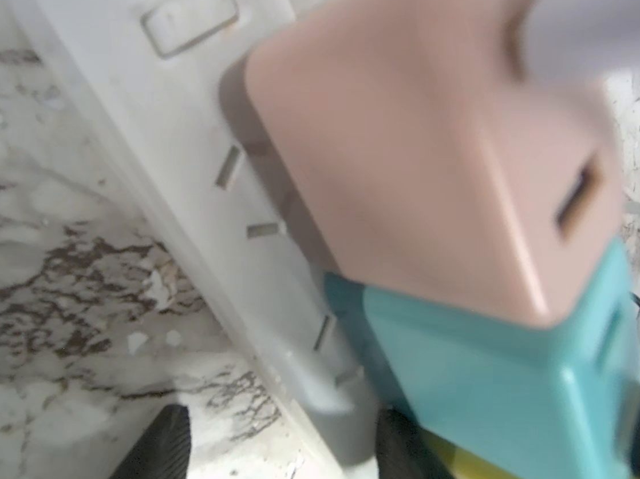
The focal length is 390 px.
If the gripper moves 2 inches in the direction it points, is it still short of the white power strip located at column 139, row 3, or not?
no
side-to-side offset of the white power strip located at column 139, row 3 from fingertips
2.8 centimetres to the left
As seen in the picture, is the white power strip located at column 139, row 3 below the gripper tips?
no
